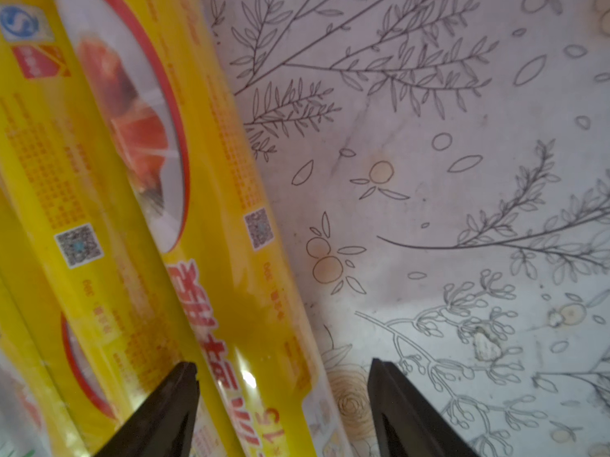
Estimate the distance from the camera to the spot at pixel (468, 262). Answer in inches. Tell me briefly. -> Close to 4.5 in.
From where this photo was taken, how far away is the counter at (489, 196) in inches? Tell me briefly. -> The counter at (489, 196) sits about 4.2 in away.
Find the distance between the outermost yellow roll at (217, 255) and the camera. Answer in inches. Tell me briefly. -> Depth: 3.2 in.
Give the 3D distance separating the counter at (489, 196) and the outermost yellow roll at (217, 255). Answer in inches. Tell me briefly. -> About 3.9 in.
